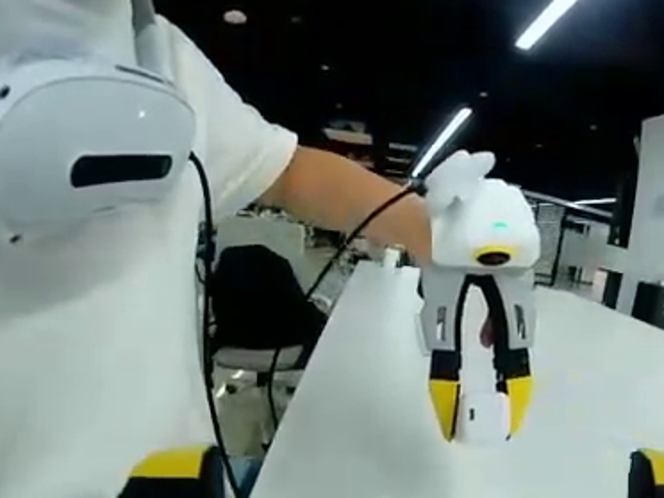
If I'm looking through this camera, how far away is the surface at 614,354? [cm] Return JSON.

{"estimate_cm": 65.5}

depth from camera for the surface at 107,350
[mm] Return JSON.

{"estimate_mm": 198}

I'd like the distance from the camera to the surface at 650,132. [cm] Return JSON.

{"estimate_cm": 262.9}

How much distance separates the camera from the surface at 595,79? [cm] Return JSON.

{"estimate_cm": 264.3}

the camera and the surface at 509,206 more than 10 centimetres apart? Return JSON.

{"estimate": true}

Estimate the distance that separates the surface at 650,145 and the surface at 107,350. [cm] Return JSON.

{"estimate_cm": 415.0}

